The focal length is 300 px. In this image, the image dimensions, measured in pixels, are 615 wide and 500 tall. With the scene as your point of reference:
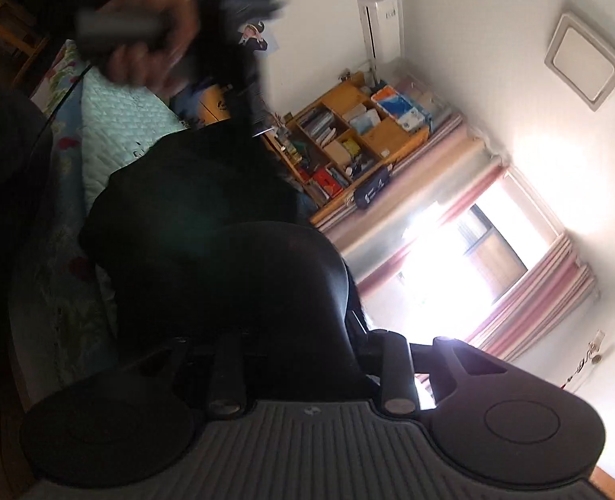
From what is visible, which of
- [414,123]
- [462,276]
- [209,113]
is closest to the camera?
[209,113]

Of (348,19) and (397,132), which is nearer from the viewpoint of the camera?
(348,19)

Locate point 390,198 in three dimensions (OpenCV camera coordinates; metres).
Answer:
(0.770, -0.484, 2.682)

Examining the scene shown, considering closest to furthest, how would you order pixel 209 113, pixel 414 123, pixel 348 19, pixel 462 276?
pixel 209 113
pixel 348 19
pixel 414 123
pixel 462 276

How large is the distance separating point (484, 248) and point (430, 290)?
99.8cm

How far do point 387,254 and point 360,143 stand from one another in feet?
3.47

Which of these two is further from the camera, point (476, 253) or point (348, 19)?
point (476, 253)

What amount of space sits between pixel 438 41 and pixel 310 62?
1.22 metres

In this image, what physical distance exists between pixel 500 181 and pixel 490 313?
1.34 m

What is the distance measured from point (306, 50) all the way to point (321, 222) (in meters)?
1.54

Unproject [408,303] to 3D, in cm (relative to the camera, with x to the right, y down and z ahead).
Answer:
(94.2, 50.7, 265.7)

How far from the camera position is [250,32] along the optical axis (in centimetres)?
165.7

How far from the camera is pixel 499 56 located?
1.57 meters

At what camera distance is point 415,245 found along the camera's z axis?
2.58 m

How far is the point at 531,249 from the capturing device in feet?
8.61

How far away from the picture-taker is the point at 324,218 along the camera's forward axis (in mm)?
2639

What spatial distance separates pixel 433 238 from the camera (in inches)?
102.01

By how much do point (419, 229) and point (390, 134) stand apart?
914mm

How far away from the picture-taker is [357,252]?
267.1 cm

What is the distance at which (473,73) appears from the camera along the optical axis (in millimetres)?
2005

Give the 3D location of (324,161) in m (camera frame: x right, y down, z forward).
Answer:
(0.159, -0.811, 2.670)

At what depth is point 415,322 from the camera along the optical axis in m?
2.60
